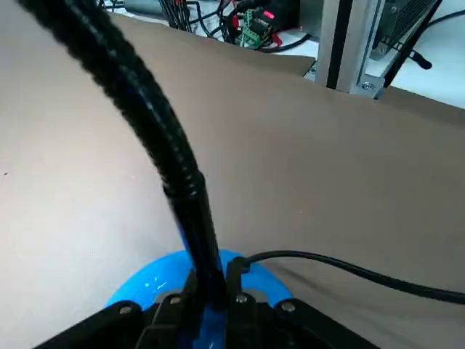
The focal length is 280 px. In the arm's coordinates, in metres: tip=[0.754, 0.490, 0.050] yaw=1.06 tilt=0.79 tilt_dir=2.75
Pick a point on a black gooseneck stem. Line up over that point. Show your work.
Black gooseneck stem: at (148, 128)
Going straight down, the gripper lands at: (218, 274)
Gap right in the picture ≈ 0.004 m
Gap up in the picture ≈ -0.007 m (measured parallel to the ground, though from here the point appears above the landing spot)
Picture right, in the arm's axes = (cos(yaw), sin(yaw)) = (cos(1.06), sin(1.06)) = (0.489, 0.872)
Picture up, in the arm's axes = (-sin(yaw), cos(yaw)) = (-0.872, 0.489)
Move = gap right * picture right + gap up * picture up = 0.004 * (0.489, 0.872) + (-0.007) * (-0.872, 0.489) = (0.008, 0.000) m
Target = tip + move = (0.754, 0.490) + (0.008, 0.000) = (0.762, 0.490) m
Length of the move = sqrt(0.008^2 + 0.000^2) = 0.008 m
Lined up to begin with (within 0.02 m)? 0.008 < 0.02, so yes
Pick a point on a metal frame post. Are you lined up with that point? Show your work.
Metal frame post: at (341, 43)
Going straight down, the gripper lands at: (218, 274)
Gap right in the picture ≈ 0.109 m
Gap up in the picture ≈ 0.195 m
Picture right, in the arm's axes = (cos(yaw), sin(yaw)) = (cos(1.06), sin(1.06)) = (0.489, 0.872)
Picture up, in the arm's axes = (-sin(yaw), cos(yaw)) = (-0.872, 0.489)
Move = gap right * picture right + gap up * picture up = 0.109 * (0.489, 0.872) + 0.195 * (-0.872, 0.489) = (-0.117, 0.190) m
Target = tip + move = (0.754, 0.490) + (-0.117, 0.190) = (0.637, 0.680) m
Length of the move = sqrt((-0.117)^2 + 0.190^2) = 0.223 m
Lined up (within 0.02 m)? 0.223 >= 0.02, so no
